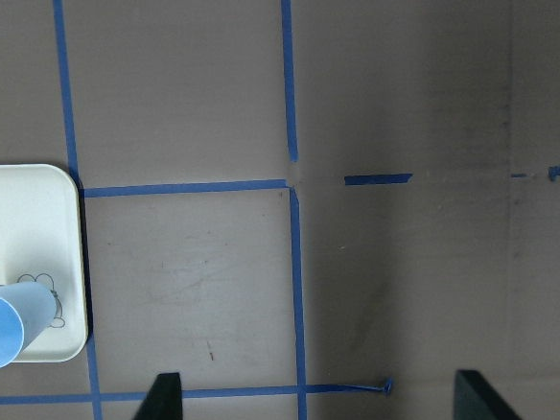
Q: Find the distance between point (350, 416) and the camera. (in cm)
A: 51.6 cm.
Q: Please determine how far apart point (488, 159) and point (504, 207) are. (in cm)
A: 5.7 cm.
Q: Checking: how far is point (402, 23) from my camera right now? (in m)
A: 0.468 m.
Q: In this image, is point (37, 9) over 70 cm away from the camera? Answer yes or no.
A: No.
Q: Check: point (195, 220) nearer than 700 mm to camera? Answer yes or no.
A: Yes.
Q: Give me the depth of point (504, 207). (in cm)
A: 48.6 cm.
